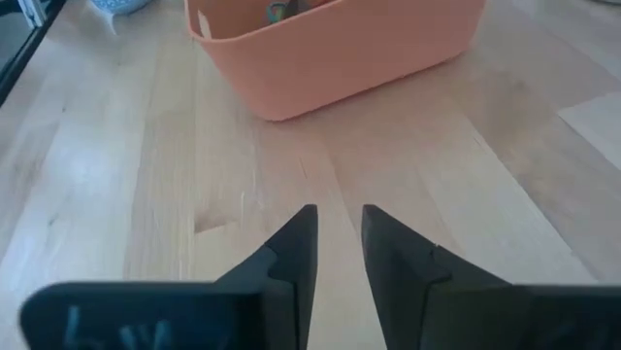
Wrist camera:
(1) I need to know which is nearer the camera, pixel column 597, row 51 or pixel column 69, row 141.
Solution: pixel column 597, row 51
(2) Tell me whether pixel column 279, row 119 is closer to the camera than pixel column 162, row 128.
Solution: yes
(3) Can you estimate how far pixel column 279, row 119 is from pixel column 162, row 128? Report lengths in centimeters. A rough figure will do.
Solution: 11
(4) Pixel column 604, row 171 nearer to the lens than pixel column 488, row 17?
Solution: yes
